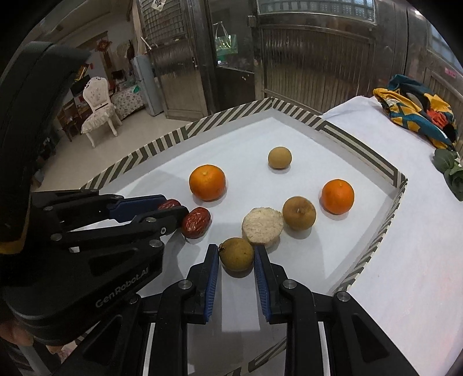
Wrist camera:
If the orange near 208,178 started tipping sideways toward the brown round fruit near 299,214, which side of the orange near 208,178, right or left as the camera sees it, would need a brace? Answer: right
If the orange near 208,178 should be pushed away from the brown round fruit near 299,214, do the fingers go on its left or right side in the camera image? Answer: right
